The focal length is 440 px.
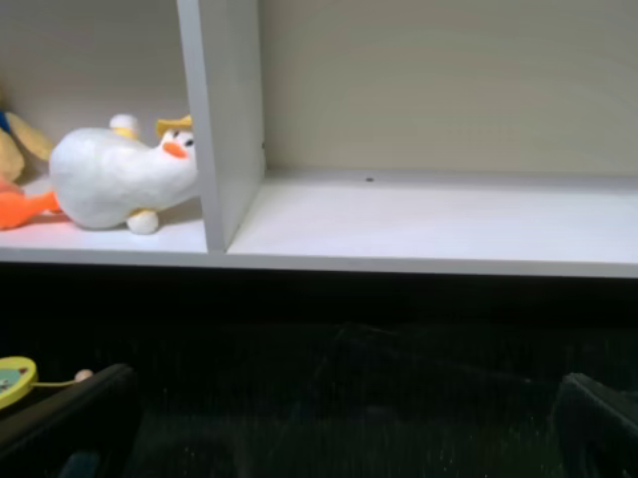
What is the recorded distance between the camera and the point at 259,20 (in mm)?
421

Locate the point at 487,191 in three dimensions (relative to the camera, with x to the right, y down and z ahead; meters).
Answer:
(0.170, -0.048, 0.430)

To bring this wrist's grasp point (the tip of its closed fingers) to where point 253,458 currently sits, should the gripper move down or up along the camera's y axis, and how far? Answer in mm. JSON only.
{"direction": "down", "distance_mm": 105}

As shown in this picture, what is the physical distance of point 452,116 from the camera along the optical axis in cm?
45.3

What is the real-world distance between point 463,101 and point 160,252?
1.082 feet

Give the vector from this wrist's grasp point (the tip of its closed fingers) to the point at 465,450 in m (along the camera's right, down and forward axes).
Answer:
(0.087, 0.104, 0.170)

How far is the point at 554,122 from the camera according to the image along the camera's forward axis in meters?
0.448

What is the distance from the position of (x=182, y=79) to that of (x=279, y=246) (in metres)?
0.221

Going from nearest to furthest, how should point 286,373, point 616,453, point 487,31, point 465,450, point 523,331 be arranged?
1. point 616,453
2. point 465,450
3. point 286,373
4. point 523,331
5. point 487,31

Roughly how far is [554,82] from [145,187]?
1.320 ft

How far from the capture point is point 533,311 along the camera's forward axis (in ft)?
1.279

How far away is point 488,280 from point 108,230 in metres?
0.350

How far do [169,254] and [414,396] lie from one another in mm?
206

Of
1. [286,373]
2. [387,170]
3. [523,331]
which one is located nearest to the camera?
[286,373]

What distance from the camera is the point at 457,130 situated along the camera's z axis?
1.508 ft

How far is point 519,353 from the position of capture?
13.49 inches

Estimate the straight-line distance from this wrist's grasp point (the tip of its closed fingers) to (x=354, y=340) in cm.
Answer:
27.2

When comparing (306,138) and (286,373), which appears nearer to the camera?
(286,373)

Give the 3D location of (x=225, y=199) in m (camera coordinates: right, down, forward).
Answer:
(-0.067, -0.028, 0.318)

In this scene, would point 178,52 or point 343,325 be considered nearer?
point 343,325

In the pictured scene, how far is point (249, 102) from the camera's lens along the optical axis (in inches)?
15.11

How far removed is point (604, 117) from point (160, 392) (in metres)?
0.498

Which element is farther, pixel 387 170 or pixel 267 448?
pixel 387 170

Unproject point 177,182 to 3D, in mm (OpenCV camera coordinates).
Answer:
(-106, -43, 337)

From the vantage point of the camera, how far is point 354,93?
449mm

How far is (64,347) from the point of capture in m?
0.369

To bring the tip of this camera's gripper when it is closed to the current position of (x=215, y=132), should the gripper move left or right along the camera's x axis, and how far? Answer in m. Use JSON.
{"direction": "left", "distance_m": 0.074}
